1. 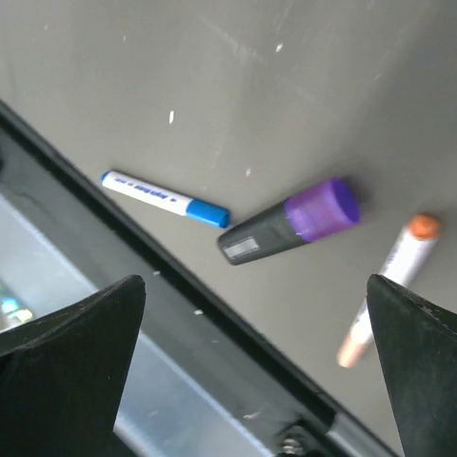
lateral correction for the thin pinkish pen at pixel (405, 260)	Right.
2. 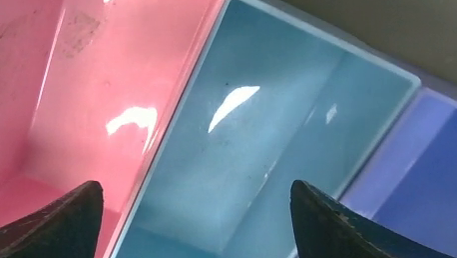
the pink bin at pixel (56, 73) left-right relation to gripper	Left.
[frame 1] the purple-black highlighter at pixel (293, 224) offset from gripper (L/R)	Right 19 millimeters.
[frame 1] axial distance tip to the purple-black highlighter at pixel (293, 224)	49 millimeters.
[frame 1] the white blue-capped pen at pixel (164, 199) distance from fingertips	139 millimeters.
